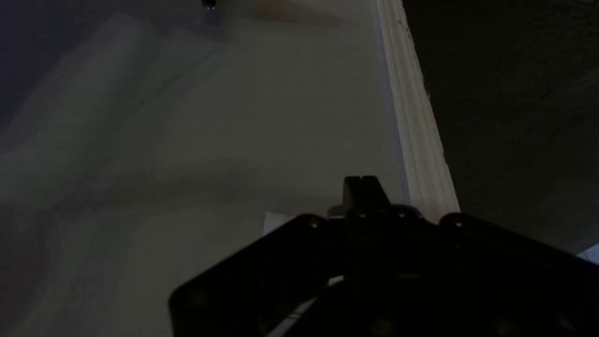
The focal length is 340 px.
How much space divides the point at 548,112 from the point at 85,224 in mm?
2064

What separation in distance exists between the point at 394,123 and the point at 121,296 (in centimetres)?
35.4

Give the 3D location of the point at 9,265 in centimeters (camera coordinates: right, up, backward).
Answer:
(-23.1, -7.6, -27.2)

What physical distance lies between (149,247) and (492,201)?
2183mm

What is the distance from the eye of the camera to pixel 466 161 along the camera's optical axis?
6.522 ft

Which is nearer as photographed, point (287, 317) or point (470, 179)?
point (287, 317)

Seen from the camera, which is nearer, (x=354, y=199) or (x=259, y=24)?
(x=354, y=199)

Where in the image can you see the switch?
(273, 222)

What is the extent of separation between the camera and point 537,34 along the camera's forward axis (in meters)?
1.592

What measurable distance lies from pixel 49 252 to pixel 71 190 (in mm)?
61

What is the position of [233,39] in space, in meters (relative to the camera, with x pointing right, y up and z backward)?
(-0.098, 0.189, -0.497)

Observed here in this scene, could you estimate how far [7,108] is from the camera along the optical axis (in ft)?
1.171

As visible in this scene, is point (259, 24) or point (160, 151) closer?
point (160, 151)

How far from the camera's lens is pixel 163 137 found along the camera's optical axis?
373mm

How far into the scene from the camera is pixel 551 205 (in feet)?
6.577

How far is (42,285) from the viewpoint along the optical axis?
268 millimetres

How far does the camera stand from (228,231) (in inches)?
12.67

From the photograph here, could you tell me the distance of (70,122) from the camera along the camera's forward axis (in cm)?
36.2
